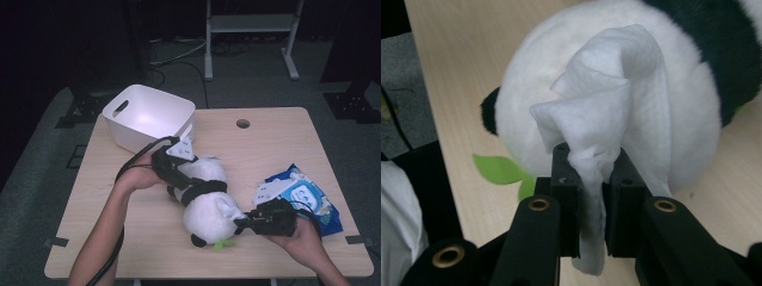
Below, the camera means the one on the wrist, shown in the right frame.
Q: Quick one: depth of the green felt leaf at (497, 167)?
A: About 22.8 centimetres
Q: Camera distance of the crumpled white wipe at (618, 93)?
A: About 8.3 centimetres
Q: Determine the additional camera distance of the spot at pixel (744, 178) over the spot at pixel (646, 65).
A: About 11.1 centimetres
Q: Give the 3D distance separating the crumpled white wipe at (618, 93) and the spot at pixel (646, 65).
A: About 2.1 centimetres
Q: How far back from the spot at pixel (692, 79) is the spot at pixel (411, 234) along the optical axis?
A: About 17.0 centimetres
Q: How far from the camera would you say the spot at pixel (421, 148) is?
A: About 42.5 centimetres
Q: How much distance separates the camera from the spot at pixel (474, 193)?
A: About 21.9 centimetres
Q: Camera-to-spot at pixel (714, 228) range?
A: About 19.1 centimetres
